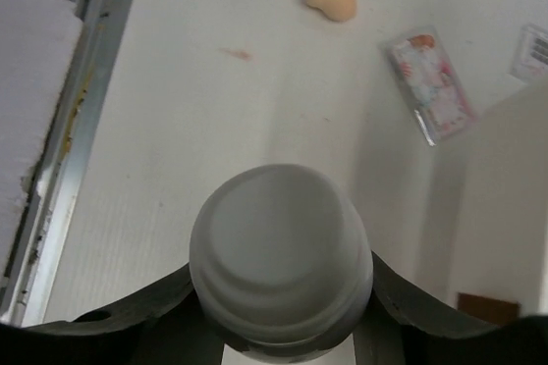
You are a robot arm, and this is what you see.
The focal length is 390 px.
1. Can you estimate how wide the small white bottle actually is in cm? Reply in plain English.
It's about 4.3 cm across.
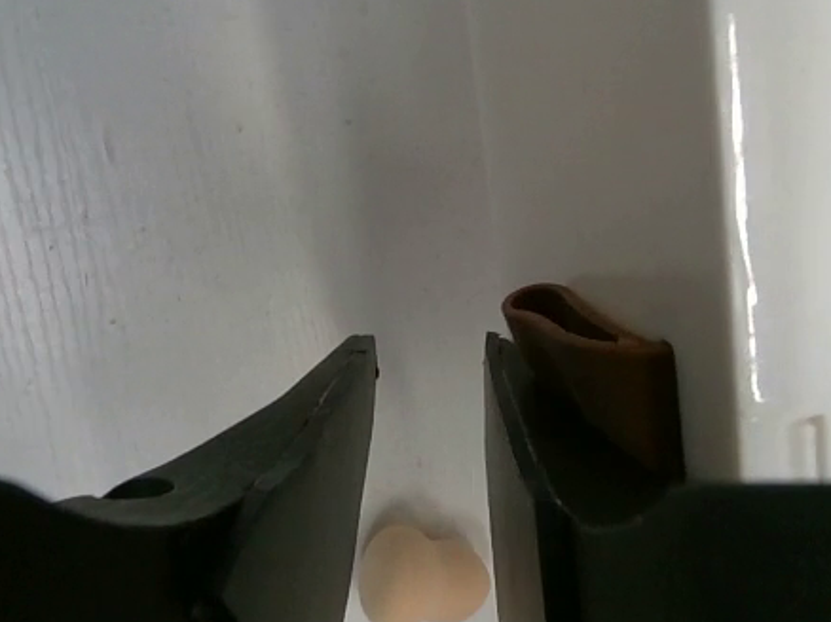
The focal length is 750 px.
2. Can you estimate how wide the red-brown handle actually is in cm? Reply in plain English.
It's about 1.3 cm across.
